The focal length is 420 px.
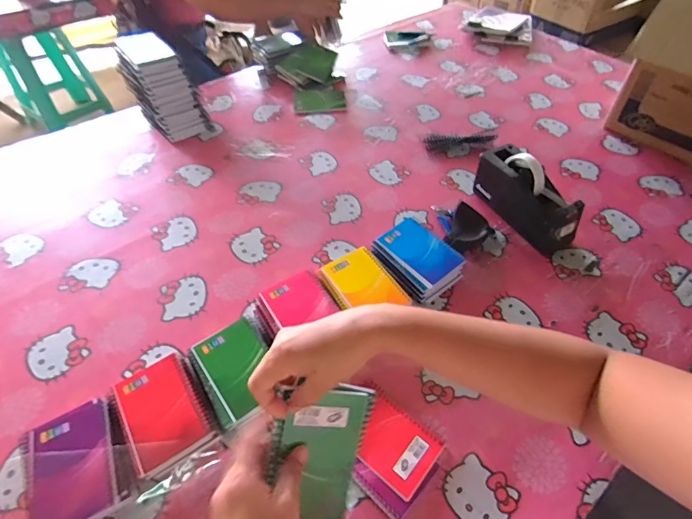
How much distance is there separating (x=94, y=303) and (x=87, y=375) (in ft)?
0.416

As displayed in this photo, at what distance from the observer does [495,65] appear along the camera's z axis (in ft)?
3.865

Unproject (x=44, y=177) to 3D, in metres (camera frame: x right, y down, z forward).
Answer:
(-0.622, -0.170, 0.918)

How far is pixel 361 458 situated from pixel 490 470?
0.158 meters

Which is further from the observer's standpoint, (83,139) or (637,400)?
(83,139)

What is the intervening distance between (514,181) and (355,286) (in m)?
0.330

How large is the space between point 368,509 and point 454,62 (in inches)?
45.73

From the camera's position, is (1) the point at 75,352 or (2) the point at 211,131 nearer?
(1) the point at 75,352

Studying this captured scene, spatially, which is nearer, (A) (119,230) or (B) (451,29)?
(A) (119,230)

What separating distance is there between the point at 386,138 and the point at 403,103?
0.166 metres

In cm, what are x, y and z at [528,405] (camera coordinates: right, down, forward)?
(16.2, 12.9, 35.7)

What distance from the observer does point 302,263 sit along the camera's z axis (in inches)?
28.20

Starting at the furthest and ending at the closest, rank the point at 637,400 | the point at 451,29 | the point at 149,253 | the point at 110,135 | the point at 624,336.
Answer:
1. the point at 451,29
2. the point at 110,135
3. the point at 149,253
4. the point at 624,336
5. the point at 637,400

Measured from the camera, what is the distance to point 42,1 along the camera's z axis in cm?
159.7

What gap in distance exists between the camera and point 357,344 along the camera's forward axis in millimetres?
334

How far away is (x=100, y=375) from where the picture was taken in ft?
1.987

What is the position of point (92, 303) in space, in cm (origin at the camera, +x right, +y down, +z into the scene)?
(-39.4, 6.9, 68.7)

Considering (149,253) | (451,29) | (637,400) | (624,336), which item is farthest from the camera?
(451,29)

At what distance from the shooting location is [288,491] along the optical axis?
1.141ft

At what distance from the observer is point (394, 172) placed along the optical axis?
86.5 centimetres

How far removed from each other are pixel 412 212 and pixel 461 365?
471 mm

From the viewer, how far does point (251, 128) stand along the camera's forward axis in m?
0.999

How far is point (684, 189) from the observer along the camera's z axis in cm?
78.8
